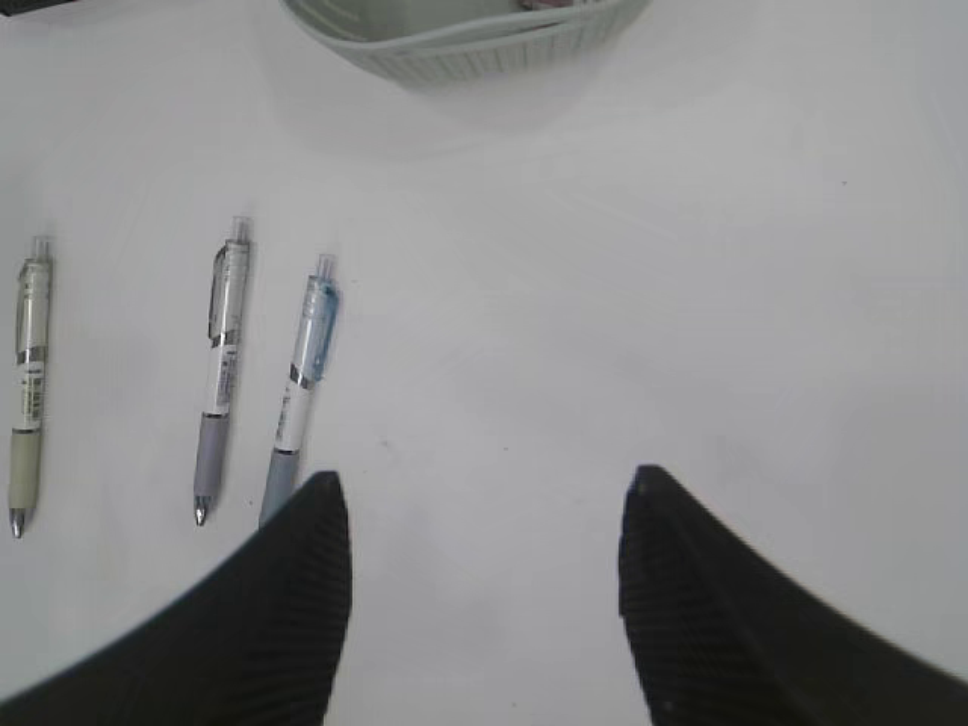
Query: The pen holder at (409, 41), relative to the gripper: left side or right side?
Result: Left
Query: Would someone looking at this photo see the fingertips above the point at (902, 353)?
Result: No
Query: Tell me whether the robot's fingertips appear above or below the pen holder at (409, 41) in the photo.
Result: Below
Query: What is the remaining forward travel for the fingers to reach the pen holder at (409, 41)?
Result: 17.0 cm
